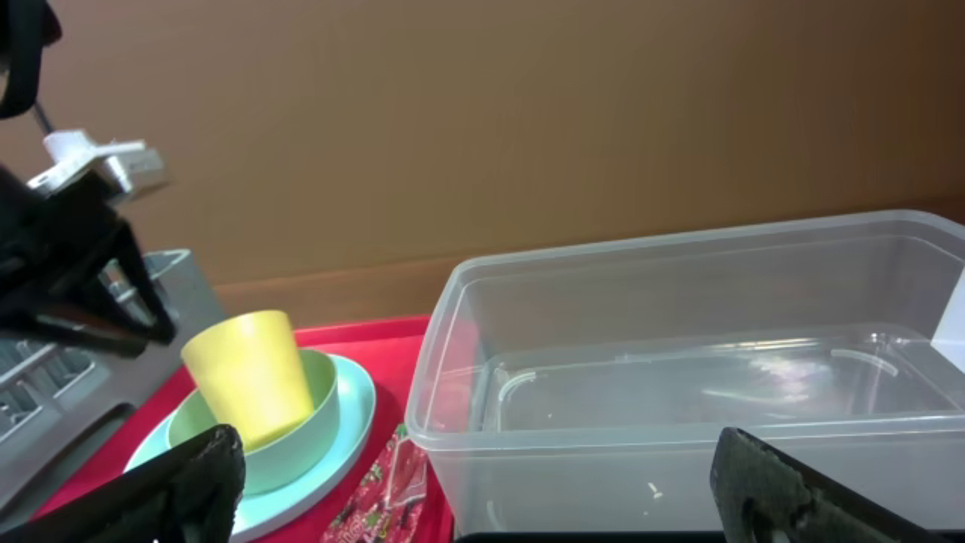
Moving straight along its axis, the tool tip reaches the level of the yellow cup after 21 centimeters.
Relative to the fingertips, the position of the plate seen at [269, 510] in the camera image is lower.
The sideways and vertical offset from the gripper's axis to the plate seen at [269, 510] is 13 centimeters left and 18 centimeters down.
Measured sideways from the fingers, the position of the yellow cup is 16 centimeters left.
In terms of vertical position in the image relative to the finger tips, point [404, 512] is further down.
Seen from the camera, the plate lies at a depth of 30 centimeters.
